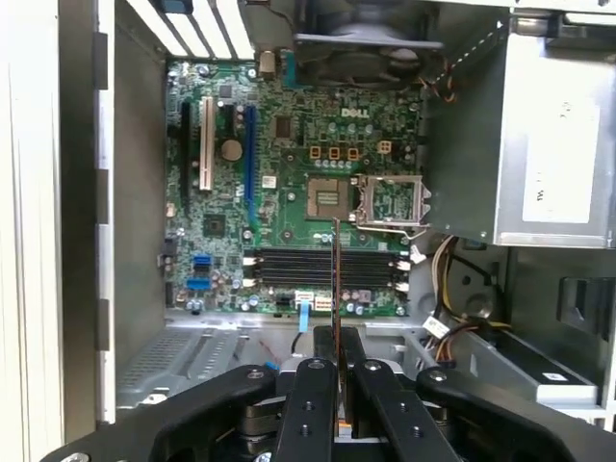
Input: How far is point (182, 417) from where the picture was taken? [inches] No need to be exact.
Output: 3 in
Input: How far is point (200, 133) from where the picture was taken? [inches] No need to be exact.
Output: 14 in
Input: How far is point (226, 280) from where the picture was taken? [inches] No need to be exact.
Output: 15 in
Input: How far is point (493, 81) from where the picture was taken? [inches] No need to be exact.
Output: 10 in
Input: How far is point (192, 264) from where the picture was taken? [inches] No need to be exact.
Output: 15 in
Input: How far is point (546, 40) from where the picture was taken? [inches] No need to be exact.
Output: 9 in
